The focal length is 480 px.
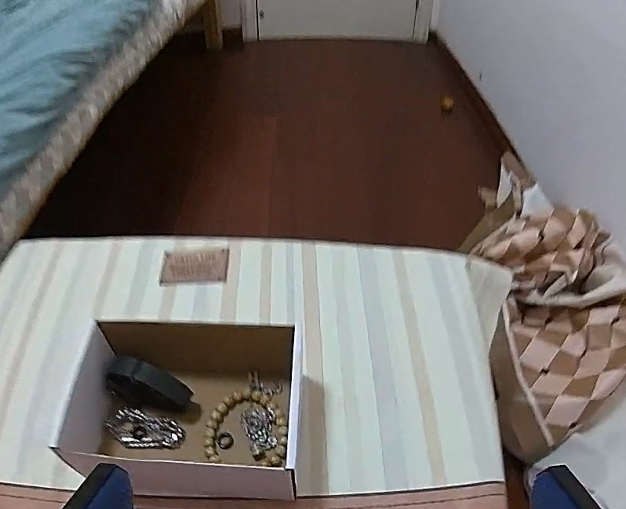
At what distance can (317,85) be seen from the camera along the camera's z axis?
188.7 centimetres

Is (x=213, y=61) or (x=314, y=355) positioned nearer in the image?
(x=314, y=355)

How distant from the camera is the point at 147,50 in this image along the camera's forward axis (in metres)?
1.191

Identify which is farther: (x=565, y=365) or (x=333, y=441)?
(x=565, y=365)

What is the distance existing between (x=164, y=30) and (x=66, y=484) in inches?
52.03

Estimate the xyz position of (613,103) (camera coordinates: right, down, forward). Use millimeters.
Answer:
(626, -349, 856)

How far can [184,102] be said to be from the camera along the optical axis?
180.1cm

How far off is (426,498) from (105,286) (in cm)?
39.2

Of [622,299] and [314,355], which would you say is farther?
[622,299]

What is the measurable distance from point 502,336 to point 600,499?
31.9 cm

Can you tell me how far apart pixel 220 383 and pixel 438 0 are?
7.668 ft

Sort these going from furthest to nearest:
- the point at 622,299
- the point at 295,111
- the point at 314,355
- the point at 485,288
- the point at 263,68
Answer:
the point at 263,68 → the point at 295,111 → the point at 622,299 → the point at 485,288 → the point at 314,355

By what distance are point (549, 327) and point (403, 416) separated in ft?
1.759

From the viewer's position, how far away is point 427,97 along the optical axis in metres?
1.833

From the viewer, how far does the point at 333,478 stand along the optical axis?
1.155 ft

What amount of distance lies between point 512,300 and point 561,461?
29.3 centimetres

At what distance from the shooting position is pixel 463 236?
4.098ft

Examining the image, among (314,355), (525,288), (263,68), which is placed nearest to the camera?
(314,355)

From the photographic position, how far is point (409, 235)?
4.083 feet

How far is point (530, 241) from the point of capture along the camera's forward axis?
789 mm

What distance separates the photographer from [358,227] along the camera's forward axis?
4.146 ft

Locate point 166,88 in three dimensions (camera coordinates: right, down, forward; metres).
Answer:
(-0.616, -0.721, 1.915)

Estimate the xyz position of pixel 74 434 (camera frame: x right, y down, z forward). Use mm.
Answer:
(-188, 133, 325)
